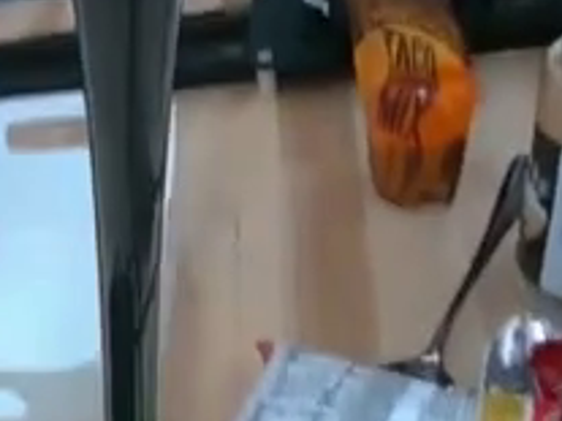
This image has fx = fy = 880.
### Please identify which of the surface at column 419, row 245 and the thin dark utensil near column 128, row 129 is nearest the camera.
The thin dark utensil near column 128, row 129.

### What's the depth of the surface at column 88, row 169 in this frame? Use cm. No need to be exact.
47 cm.

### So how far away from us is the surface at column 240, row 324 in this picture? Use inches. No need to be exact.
17 in.

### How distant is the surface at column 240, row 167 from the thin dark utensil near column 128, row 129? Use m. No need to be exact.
0.45 m.

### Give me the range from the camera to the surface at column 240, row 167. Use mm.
533 mm.

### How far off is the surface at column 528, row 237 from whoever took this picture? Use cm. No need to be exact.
41 cm.

